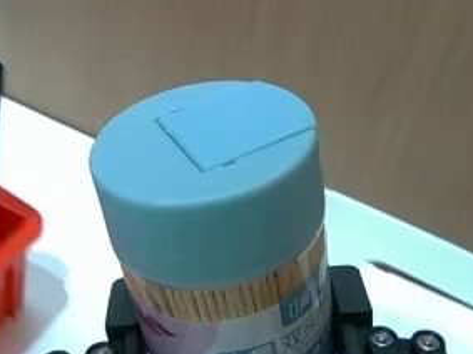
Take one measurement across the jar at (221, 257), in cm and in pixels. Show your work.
Real span ≈ 4.0 cm
Endpoints: (121, 263), (325, 251)
Span in the image = sqrt((325 - 121)^2 + (263 - 251)^2) = 204 px
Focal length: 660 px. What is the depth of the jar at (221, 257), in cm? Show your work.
Distance from the camera = focal length * real span / span in the image = 660 * 4.0 / 204 = 12.9 cm
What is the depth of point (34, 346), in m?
0.393
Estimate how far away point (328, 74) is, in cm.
44.8
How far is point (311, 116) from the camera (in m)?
0.134
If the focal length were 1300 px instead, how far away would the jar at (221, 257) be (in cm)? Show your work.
Distance from the camera = focal length * real span / span in the image = 1300 * 4.0 / 204 = 25.5 cm
